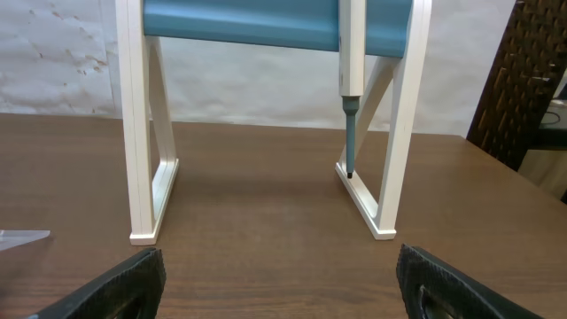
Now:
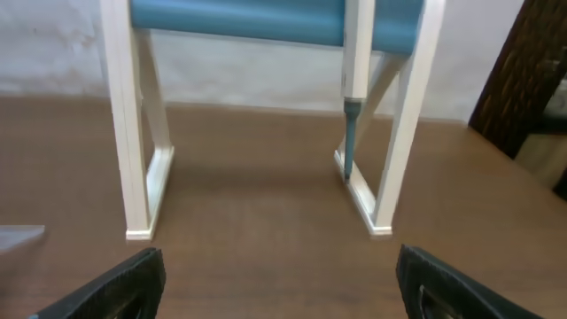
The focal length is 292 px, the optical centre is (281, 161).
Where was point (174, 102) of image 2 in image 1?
[180, 121]
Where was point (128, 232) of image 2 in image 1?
[133, 236]
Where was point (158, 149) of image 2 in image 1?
[163, 160]
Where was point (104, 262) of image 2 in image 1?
[107, 264]
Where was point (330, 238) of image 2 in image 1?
[334, 242]
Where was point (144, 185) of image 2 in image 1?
[150, 189]
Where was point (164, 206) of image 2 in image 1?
[168, 212]
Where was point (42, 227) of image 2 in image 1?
[47, 232]
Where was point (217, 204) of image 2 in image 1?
[220, 211]
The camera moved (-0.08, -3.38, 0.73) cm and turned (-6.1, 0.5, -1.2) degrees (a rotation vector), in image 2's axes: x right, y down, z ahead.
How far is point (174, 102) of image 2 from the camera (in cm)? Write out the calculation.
Same point in image 1: (180, 121)
Lens distortion: small
Without the rotation = (180, 121) rotated by (6.1, -0.5, 1.2) degrees = (176, 86)
Shift in y = 86 - 102 = -16 px
Pixels from centre = 86 - 161 = -75 px
Depth = (focal length × move down - pixels from centre × move ahead) / shift = (292 × (-3.38) - (-75) × 0.73) / (-16) = (-986.96 - (-54.75)) / (-16) = -932.21 / (-16) = 58.3 cm
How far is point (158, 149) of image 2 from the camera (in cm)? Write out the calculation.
Same point in image 1: (163, 160)
Lens distortion: small
Without the rotation = (163, 160) rotated by (6.1, -0.5, 1.2) degrees = (160, 126)
Shift in y = 126 - 149 = -23 px
Pixels from centre = 126 - 161 = -35 px
Depth = (focal length × move down - pixels from centre × move ahead) / shift = (292 × (-3.38) - (-35) × 0.73) / (-23) = (-986.96 - (-25.55)) / (-23) = -961.41 / (-23) = 41.8 cm
